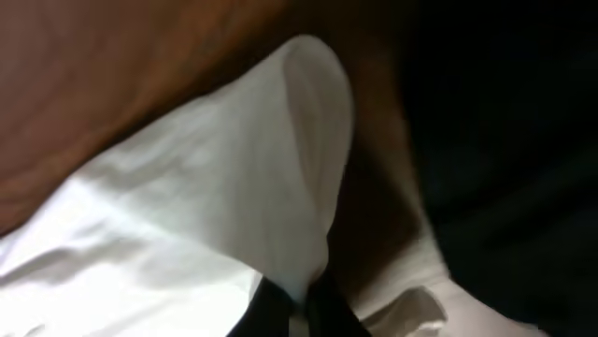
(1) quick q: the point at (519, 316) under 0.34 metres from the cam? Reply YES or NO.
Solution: YES
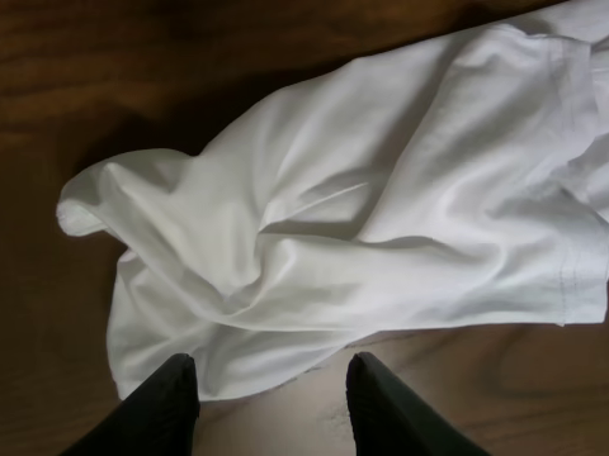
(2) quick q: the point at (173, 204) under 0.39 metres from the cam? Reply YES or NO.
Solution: YES
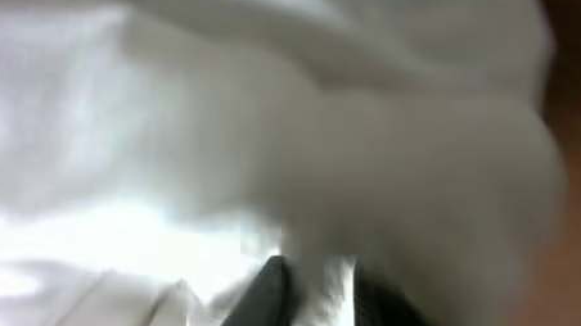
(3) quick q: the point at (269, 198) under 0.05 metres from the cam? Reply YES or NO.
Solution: NO
